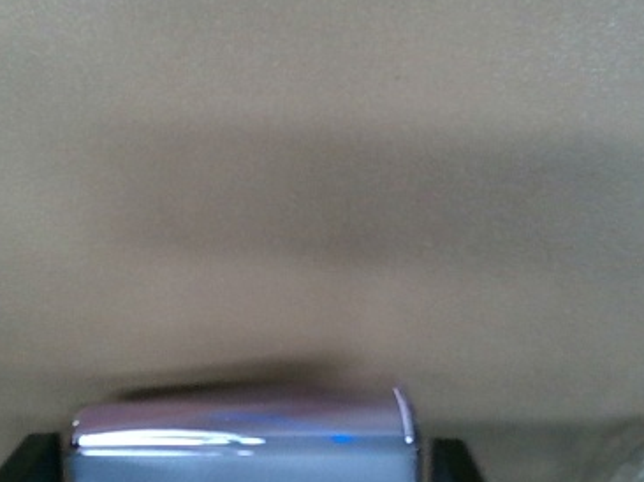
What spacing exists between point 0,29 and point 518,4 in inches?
4.54

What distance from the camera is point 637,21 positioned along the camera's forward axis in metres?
0.16

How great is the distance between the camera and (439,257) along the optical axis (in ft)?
0.55

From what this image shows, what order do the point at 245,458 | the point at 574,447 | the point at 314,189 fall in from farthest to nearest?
the point at 574,447, the point at 314,189, the point at 245,458

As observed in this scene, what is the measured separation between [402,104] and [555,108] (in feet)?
0.12

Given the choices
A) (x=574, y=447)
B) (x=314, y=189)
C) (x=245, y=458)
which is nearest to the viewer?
(x=245, y=458)

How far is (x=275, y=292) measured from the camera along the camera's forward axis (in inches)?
6.53

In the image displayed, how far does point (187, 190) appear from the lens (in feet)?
0.51

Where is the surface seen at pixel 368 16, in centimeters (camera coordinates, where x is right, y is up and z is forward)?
(1.0, 5.1, 15.2)

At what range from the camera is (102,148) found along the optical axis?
0.15 meters

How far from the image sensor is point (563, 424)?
0.19 metres

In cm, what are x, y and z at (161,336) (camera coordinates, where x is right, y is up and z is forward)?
(-3.9, -2.3, 16.5)

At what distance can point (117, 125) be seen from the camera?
15.1cm

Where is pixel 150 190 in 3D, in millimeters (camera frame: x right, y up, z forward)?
(-40, 12, 155)

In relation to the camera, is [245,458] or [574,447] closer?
[245,458]

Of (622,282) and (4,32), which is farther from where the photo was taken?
(622,282)

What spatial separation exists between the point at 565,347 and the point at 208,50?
0.384ft

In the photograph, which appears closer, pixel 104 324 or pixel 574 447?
pixel 104 324

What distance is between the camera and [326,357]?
17.2 cm

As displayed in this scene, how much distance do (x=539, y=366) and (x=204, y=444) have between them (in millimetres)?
90

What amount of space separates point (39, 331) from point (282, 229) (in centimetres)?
6.3

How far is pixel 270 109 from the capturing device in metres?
0.15
